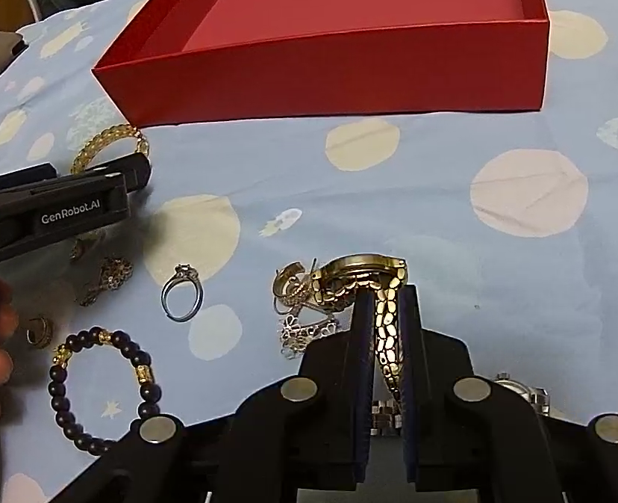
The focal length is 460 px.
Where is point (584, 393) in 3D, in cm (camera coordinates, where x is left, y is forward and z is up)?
(-8.5, 12.3, -4.9)

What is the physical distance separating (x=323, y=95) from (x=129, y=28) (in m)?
0.143

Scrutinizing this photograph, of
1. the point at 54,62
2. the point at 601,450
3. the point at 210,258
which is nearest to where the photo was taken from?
the point at 601,450

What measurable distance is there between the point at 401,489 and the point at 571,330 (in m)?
0.076

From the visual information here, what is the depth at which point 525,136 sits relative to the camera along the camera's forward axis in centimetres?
17.9

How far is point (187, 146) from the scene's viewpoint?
0.243 metres

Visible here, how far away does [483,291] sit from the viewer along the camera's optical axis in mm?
153

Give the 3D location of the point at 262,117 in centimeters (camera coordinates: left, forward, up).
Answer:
(2.6, 23.4, 6.9)

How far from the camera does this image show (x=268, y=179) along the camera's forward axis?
0.696 ft

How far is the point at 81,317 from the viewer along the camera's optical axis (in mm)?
208

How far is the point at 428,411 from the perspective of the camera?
0.259 ft

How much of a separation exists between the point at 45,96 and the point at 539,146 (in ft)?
1.304

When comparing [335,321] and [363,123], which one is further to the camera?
[363,123]

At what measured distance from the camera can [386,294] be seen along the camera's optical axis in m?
0.123

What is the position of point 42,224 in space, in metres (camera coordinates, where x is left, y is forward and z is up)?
(0.103, 0.154, 0.006)

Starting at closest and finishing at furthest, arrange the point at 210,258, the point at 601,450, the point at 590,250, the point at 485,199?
the point at 601,450, the point at 590,250, the point at 485,199, the point at 210,258

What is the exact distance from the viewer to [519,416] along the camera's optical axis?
0.232 feet

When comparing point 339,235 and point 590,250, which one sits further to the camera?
point 339,235

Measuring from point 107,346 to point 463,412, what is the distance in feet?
0.553

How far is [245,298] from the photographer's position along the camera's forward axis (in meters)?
0.184

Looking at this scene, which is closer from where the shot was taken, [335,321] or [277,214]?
[335,321]

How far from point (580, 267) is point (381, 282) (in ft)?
0.257

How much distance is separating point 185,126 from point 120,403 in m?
0.156
